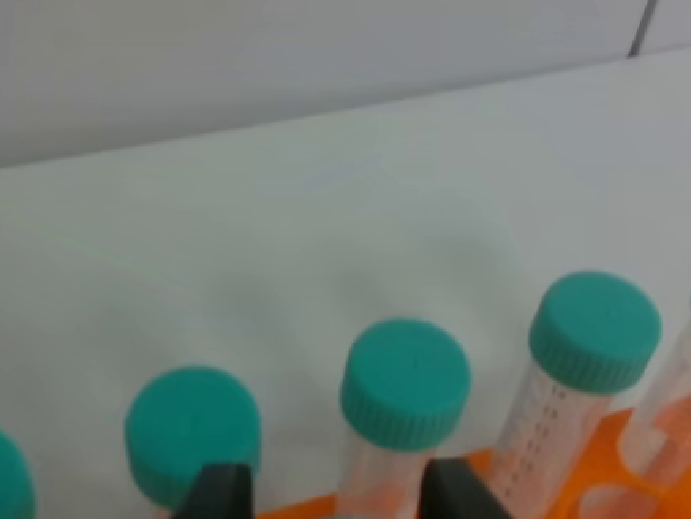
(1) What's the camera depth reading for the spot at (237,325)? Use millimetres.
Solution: I'd estimate 291 millimetres.
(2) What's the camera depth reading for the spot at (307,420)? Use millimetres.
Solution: I'd estimate 270 millimetres.
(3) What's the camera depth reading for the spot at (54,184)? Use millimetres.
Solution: I'd estimate 323 millimetres.
